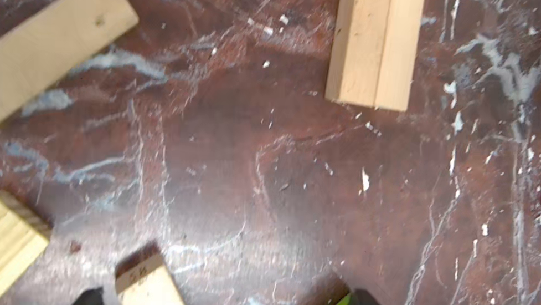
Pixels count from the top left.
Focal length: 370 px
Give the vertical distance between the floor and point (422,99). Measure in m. 0.000
